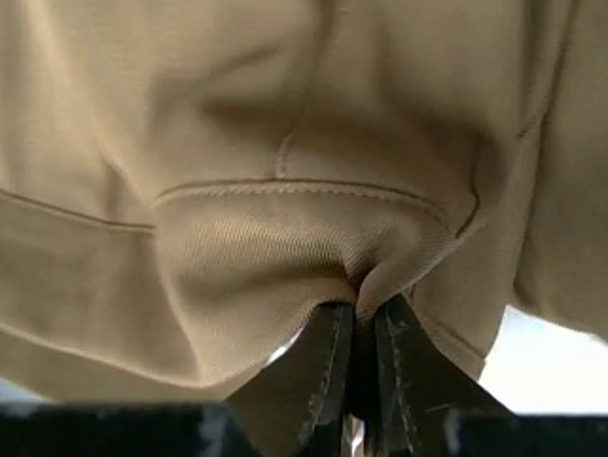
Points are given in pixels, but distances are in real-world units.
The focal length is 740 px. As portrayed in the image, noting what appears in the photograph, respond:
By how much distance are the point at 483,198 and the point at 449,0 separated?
0.051 meters

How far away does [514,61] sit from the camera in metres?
0.167

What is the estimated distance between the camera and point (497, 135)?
178mm

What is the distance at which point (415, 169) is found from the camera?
179 millimetres

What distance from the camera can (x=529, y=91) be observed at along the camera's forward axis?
172mm

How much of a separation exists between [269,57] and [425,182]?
5.3cm

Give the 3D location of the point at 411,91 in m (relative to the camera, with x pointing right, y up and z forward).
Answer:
(0.028, 0.036, 0.180)

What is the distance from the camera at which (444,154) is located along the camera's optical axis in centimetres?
18.2

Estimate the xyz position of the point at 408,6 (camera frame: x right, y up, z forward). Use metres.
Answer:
(0.026, 0.055, 0.171)

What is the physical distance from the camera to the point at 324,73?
7.31 inches

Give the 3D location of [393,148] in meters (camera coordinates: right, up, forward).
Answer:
(0.023, 0.021, 0.181)

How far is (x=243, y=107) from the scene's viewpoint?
0.196m

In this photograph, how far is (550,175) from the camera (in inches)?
7.33

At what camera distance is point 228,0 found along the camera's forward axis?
0.600 feet
